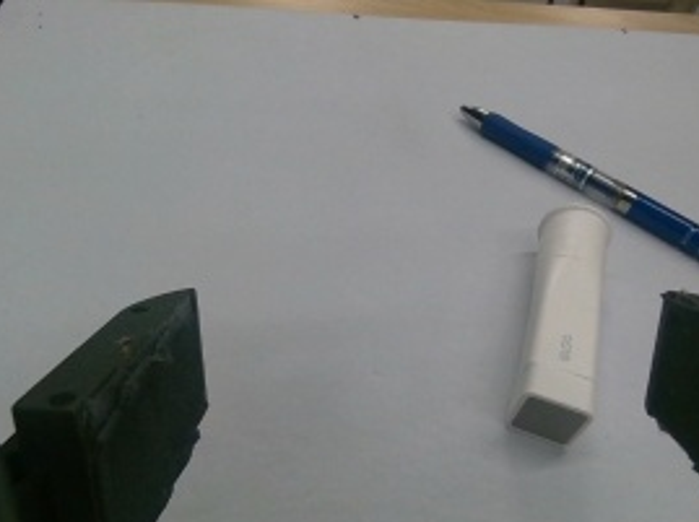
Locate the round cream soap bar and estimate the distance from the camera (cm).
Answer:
I can't see the round cream soap bar here.
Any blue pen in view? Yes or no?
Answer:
Yes
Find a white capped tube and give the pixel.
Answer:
x=565, y=318
